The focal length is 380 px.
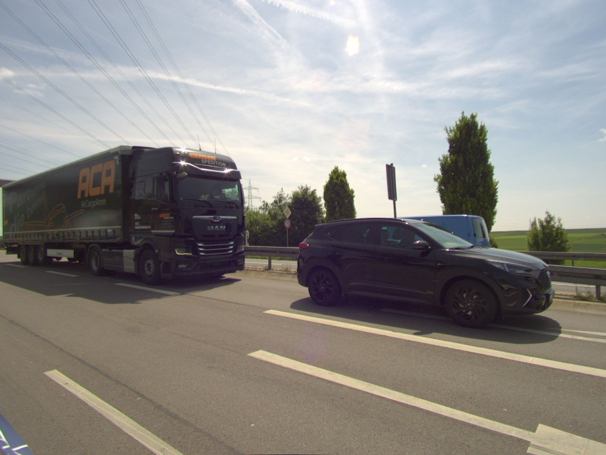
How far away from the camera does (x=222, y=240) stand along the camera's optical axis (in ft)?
35.0

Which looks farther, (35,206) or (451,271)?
(35,206)

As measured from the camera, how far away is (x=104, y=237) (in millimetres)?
11738

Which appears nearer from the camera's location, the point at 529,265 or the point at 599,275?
the point at 529,265

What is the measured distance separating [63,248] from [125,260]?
679 centimetres

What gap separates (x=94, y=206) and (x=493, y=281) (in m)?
12.0

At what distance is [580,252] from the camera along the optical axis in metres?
16.1

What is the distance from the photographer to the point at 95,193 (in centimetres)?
1220

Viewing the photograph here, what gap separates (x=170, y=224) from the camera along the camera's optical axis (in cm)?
966

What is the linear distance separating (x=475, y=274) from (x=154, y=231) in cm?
783

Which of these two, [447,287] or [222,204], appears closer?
[447,287]

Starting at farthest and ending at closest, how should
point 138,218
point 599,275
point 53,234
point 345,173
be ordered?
point 345,173 → point 53,234 → point 138,218 → point 599,275

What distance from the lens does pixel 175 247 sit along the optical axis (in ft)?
31.3

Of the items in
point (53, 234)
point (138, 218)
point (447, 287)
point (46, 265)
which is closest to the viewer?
point (447, 287)

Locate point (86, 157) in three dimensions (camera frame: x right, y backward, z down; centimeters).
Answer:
(-729, -1248, -231)

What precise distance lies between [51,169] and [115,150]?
542cm

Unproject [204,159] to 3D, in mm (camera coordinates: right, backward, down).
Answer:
(-2744, -10373, -1831)

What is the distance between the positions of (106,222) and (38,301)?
13.1 feet

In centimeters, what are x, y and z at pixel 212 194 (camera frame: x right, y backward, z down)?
(-278, -1149, -99)

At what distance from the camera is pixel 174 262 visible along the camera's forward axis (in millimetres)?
9526

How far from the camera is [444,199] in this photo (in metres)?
25.0

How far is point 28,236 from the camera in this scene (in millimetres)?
16488

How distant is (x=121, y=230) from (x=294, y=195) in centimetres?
4243
